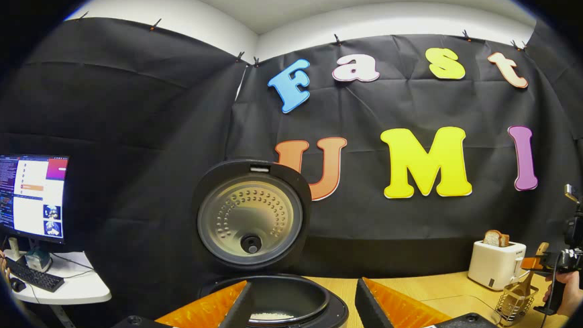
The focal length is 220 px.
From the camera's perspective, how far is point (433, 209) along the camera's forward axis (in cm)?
59.4

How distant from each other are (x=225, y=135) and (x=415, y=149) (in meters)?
0.882

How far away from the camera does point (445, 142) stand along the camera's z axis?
0.618 metres

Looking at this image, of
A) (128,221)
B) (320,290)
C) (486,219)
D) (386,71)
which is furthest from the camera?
(386,71)

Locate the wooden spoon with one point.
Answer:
[526,278]

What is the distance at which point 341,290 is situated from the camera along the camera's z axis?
534 millimetres

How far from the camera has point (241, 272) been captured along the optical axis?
333 mm

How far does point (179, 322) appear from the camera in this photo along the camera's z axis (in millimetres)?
68

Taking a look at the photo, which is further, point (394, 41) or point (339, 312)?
point (394, 41)

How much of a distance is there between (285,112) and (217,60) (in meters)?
0.581

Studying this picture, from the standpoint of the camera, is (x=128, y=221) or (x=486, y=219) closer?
(x=486, y=219)

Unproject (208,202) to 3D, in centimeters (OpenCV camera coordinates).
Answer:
(-13.4, 6.5, 31.8)

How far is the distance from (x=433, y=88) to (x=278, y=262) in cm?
88.8

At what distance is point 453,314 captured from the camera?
262 mm

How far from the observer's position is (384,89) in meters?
0.786

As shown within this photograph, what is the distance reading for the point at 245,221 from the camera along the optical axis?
357 mm

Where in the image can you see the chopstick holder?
(509, 304)

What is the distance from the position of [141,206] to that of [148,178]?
0.137 metres

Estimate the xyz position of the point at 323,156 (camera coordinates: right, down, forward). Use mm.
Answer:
(129, -35, 850)

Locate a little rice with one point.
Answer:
(272, 316)
